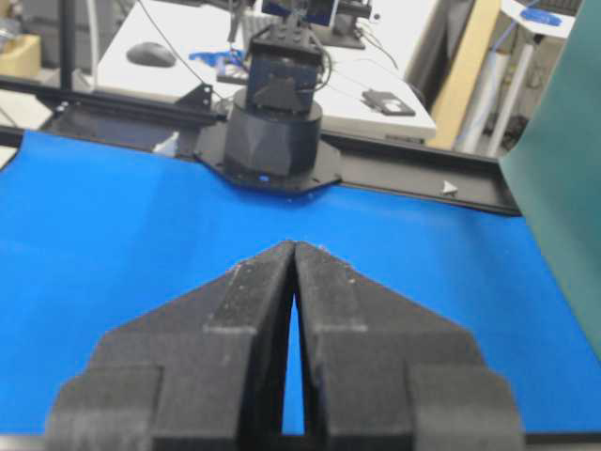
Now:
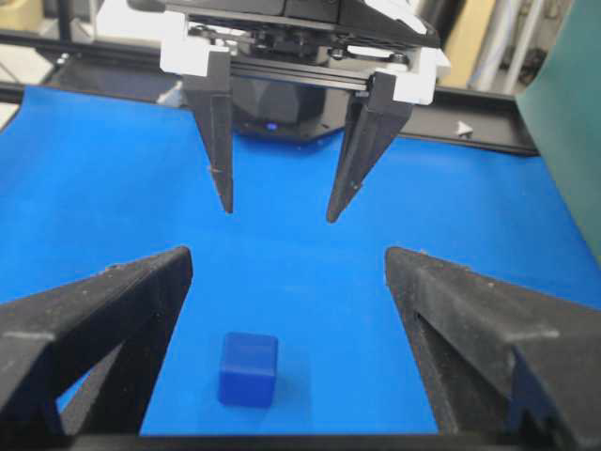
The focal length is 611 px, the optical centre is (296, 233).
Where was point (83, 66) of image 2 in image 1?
[82, 114]
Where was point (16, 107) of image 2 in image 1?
[14, 150]
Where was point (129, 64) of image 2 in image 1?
[127, 114]
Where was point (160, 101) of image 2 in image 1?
[156, 151]
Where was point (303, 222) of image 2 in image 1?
hidden
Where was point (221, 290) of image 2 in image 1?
hidden
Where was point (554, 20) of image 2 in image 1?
[536, 89]
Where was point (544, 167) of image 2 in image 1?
[527, 228]
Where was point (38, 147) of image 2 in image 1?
[35, 190]
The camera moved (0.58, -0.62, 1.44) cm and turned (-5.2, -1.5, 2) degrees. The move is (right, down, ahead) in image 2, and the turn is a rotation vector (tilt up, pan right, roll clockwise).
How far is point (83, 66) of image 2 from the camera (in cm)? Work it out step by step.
In image 1: (82, 114)
Lens distortion: small
Corrected for the turn = (82, 114) rotated by (5.2, 1.5, -2) degrees = (90, 64)
Disparity in x = 90 - 83 = 7 px, too small to triangulate
Depth by eye ~ 86.5 cm
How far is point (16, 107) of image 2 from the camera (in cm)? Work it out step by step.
In image 1: (14, 150)
Lens distortion: small
Corrected for the turn = (14, 150) rotated by (5.2, 1.5, -2) degrees = (25, 104)
Disparity in x = 25 - 16 = 9 px, too small to triangulate
Depth by eye ~ 76.9 cm
